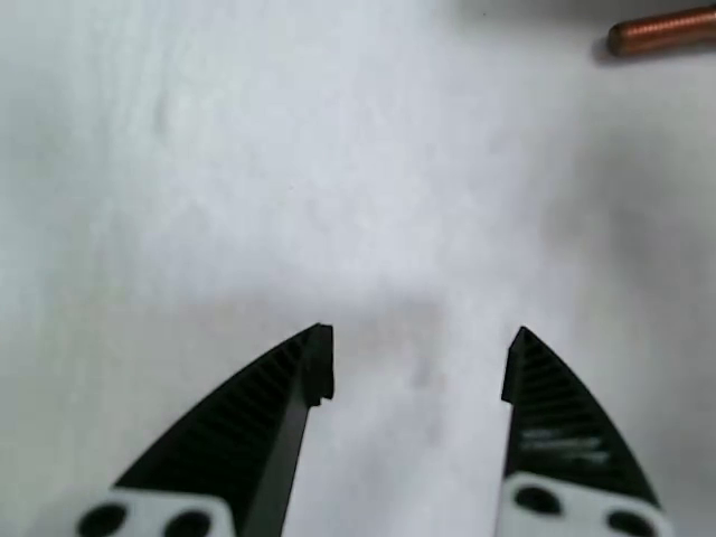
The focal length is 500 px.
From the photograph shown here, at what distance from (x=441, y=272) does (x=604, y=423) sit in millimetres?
69

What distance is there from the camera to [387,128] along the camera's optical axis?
0.537 ft

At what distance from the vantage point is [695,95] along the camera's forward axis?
0.163m

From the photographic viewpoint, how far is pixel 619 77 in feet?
0.540

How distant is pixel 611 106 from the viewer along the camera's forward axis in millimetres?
163

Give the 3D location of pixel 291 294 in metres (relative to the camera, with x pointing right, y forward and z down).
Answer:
(-0.020, 0.155, 0.008)

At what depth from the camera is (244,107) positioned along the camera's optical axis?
0.547 ft

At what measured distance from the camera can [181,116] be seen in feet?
0.548

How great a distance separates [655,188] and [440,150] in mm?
67

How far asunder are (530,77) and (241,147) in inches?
3.82

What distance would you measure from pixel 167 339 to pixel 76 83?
0.306 feet

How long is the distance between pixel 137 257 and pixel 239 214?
0.114 ft

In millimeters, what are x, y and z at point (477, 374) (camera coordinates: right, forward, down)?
(35, 148, 31)

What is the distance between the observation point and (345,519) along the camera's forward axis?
0.143 metres

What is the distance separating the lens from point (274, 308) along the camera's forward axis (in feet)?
0.506

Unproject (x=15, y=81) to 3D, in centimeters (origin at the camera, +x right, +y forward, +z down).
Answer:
(-11.7, 17.2, -6.4)

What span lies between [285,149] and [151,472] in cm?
10.8

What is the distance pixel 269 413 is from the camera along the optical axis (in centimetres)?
10.0

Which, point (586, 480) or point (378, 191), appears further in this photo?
point (378, 191)

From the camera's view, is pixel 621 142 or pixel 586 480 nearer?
pixel 586 480
